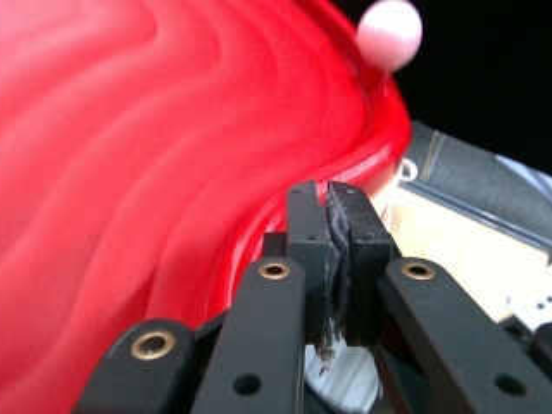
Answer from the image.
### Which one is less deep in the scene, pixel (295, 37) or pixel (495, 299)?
Pixel (295, 37) is closest.

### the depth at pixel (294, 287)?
About 6.8 cm from the camera.

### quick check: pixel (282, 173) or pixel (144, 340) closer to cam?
Pixel (144, 340) is closer.

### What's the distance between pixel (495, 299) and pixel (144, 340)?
They're about 52.7 cm apart.

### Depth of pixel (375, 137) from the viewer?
Maybe 16.8 cm.

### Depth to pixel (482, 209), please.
130.3 cm.

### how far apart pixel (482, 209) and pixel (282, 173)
Approximately 135.5 cm.

